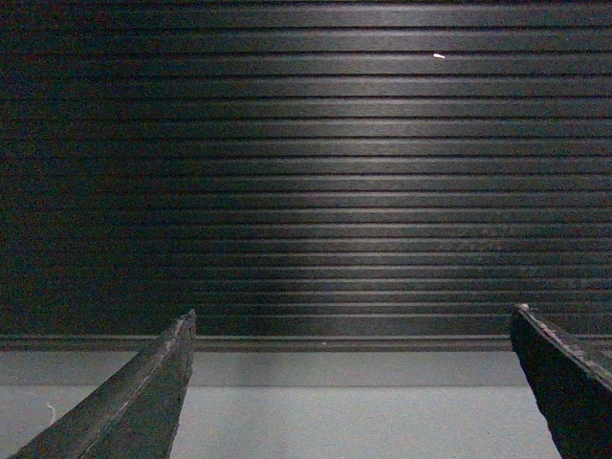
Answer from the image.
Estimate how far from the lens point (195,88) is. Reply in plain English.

Approximately 407 mm.

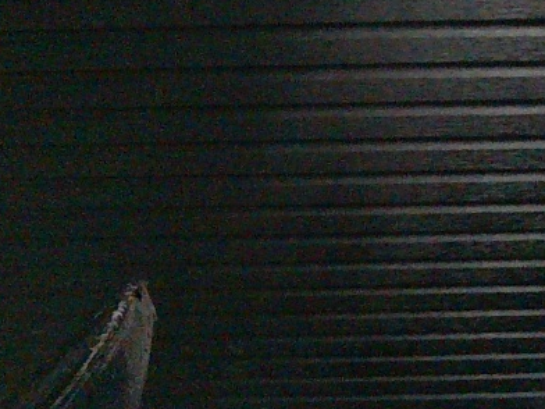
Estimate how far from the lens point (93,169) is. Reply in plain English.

Approximately 342 mm.

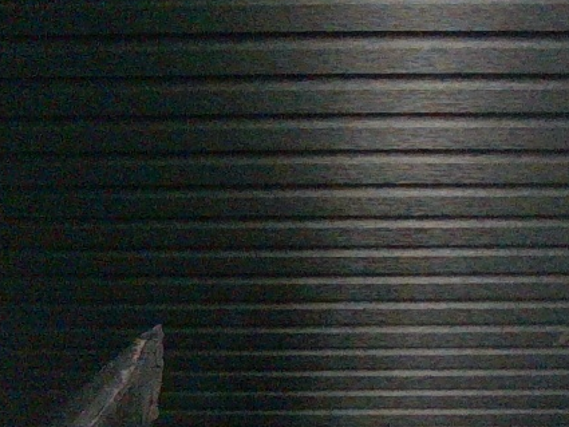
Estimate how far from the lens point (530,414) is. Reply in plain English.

Approximately 416 mm.

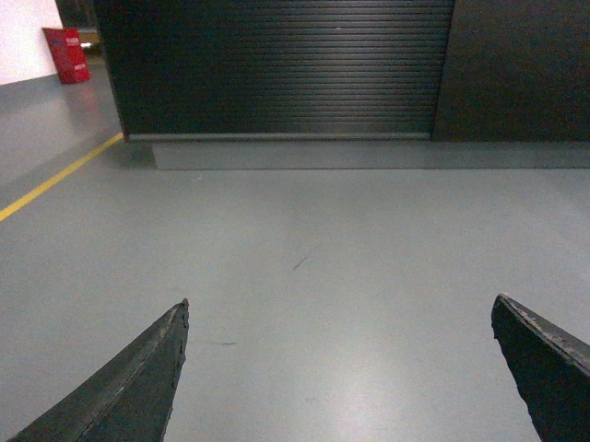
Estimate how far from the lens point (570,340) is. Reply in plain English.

Approximately 79 mm.

